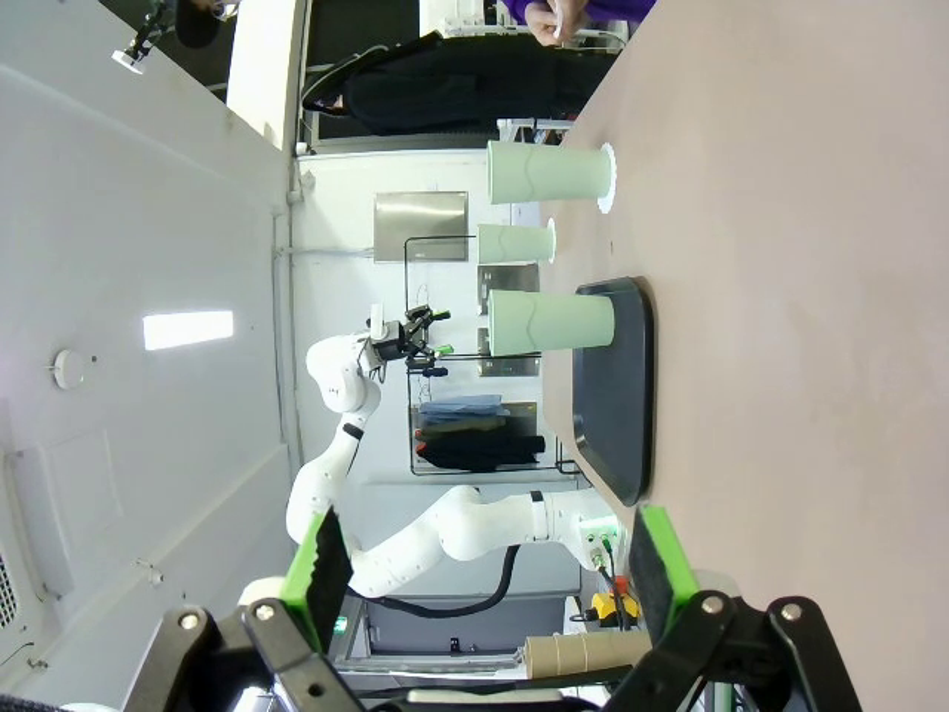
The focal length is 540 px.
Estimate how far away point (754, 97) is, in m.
0.30
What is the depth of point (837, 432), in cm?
25.2
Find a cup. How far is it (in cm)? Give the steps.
Location: (531, 322)
Endpoints: (551, 294), (551, 349)
Apparent size = 349 - 294 = 55 px
Real size: about 6.9 cm
Distance = focal length * real size / apparent size = 540 * 6.9 / 55 = 67.7 cm
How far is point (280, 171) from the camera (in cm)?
393.9
